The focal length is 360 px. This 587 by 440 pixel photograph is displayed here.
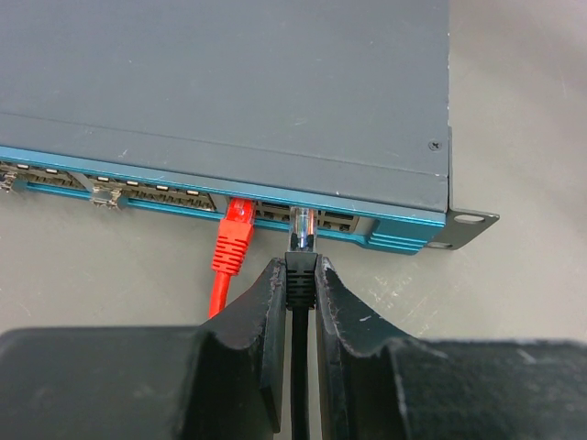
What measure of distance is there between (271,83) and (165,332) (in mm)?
150

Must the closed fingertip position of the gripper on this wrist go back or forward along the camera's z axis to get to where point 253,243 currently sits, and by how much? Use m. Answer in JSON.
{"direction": "forward", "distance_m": 0.027}

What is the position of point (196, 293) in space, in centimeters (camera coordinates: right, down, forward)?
(-4.7, 3.4, 16.7)

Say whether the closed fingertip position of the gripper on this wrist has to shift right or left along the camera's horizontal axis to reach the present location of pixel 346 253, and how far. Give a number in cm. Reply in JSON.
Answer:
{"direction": "right", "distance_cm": 2.3}

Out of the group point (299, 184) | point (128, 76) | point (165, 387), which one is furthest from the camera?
point (128, 76)

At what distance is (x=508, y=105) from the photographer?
0.697 ft

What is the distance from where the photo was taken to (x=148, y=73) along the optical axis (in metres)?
0.17

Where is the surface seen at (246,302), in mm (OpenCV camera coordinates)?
(-14, 22, 97)

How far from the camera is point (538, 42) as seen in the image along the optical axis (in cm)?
23.4

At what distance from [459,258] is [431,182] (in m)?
0.05

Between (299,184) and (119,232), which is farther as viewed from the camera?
(119,232)

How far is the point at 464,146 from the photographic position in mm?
200

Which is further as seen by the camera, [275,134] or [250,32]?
[250,32]

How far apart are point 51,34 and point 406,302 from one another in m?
0.22

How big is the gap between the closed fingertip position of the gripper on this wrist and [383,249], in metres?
0.05

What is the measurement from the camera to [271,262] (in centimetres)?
13.9

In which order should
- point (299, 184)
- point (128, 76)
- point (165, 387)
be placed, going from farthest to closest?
1. point (128, 76)
2. point (299, 184)
3. point (165, 387)

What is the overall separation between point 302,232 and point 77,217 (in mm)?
121

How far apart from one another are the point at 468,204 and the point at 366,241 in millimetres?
63

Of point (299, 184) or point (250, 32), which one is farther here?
point (250, 32)

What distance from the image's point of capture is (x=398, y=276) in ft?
0.56

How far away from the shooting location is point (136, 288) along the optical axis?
0.17 m

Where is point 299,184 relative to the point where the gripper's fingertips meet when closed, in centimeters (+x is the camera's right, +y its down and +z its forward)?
(0.0, -3.3, -0.6)

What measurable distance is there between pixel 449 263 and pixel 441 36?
0.375 feet

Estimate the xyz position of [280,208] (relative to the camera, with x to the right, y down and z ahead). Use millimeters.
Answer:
(-8, -5, 150)

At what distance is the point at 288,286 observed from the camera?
0.13 m

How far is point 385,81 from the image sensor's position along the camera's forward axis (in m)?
0.17
